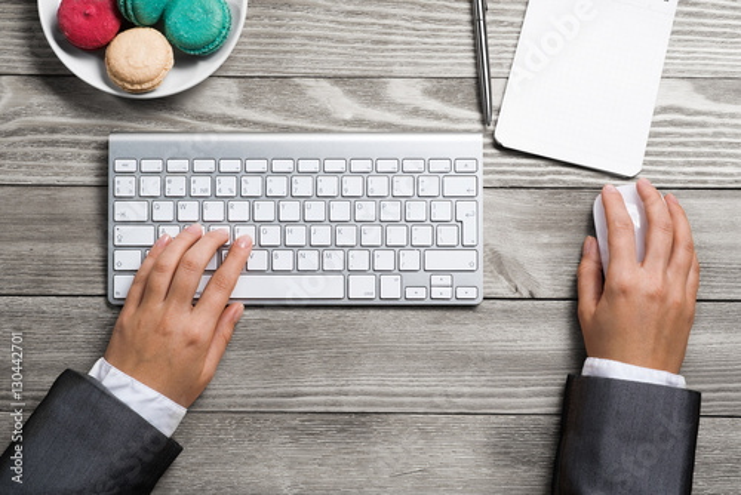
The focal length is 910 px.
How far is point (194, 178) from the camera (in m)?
0.683
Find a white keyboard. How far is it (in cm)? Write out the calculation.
Pixel: (307, 211)
Edges: (108, 196), (479, 226)
Apparent span = sqrt((479 - 108)^2 + (226 - 196)^2) = 372 px
Real span: about 27.9 cm
Depth = focal length * real span / apparent span = 910 * 27.9 / 372 = 68.2 cm
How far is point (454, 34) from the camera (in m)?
0.703
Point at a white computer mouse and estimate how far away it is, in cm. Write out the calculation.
Pixel: (636, 223)
Edges: (606, 274), (633, 184)
Apparent span = sqrt((633 - 606)^2 + (274 - 184)^2) = 94 px
Real span: about 7.1 cm
Depth = focal length * real span / apparent span = 910 * 7.1 / 94 = 68.7 cm
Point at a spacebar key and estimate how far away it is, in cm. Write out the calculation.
Pixel: (289, 288)
Edges: (234, 288), (344, 286)
Apparent span = sqrt((344 - 234)^2 + (288 - 286)^2) = 110 px
Real span: about 8.2 cm
Depth = focal length * real span / apparent span = 910 * 8.2 / 110 = 67.8 cm
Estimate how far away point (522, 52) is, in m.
0.698
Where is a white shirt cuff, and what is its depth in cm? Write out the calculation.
Pixel: (630, 372)
Edges: (584, 365), (685, 383)
Apparent span = sqrt((685 - 584)^2 + (383 - 365)^2) = 103 px
Real span: about 7.5 cm
Depth = focal length * real span / apparent span = 910 * 7.5 / 103 = 66.3 cm
